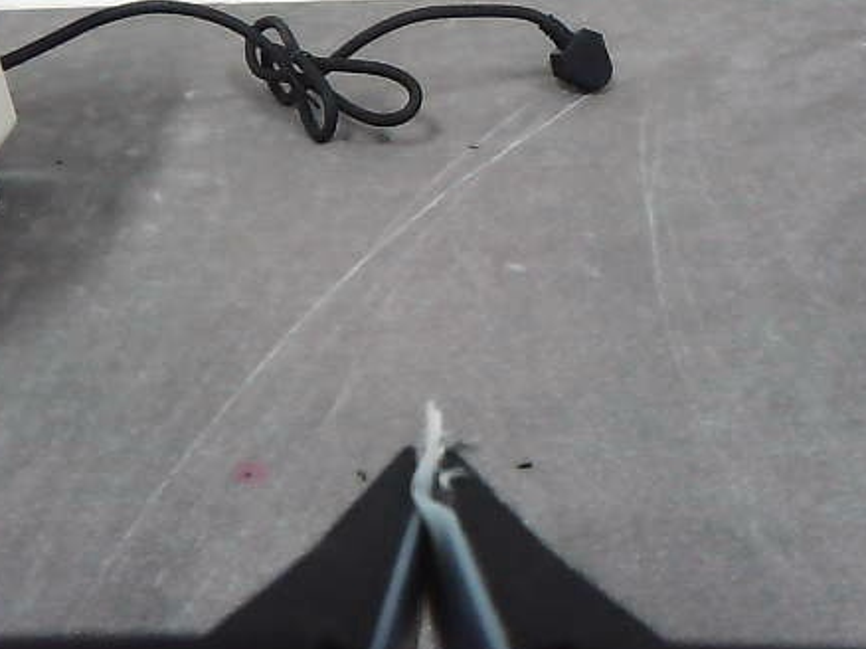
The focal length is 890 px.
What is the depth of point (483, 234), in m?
0.41
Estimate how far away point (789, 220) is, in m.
0.41
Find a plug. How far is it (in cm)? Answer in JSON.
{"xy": [584, 58], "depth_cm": 53.5}
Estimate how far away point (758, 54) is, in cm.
59.5
